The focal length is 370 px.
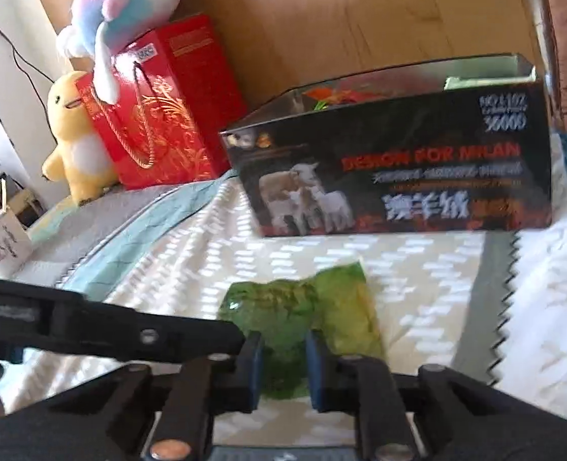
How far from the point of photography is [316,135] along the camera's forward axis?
0.212 metres

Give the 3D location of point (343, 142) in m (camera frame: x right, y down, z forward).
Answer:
(0.034, -0.050, 0.206)

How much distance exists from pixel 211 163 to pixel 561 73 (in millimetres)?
396

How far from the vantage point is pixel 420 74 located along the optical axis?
274 mm

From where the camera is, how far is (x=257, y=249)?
26.1 centimetres

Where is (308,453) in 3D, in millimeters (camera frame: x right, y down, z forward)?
(4, 37, 55)

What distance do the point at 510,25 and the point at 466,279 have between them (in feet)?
0.911

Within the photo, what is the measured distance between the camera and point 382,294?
0.594 ft

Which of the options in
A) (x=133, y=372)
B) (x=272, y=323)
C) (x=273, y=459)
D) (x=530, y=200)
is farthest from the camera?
(x=530, y=200)

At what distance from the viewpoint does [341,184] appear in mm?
221

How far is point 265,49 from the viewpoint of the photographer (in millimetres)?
424

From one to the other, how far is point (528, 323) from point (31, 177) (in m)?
0.876

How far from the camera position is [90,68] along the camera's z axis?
528 millimetres

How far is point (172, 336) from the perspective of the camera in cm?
13.1

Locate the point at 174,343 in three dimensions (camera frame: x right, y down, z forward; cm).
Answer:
(-4.1, 4.2, 13.2)

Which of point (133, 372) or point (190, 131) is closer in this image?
point (133, 372)

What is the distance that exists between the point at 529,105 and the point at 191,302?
226 mm

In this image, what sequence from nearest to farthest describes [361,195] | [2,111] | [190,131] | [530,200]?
1. [530,200]
2. [361,195]
3. [190,131]
4. [2,111]

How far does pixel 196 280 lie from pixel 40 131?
708mm

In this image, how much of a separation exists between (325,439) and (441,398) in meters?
0.072

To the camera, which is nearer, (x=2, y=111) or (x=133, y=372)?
(x=133, y=372)

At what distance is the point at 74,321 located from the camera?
9.8cm

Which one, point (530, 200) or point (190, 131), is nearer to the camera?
point (530, 200)
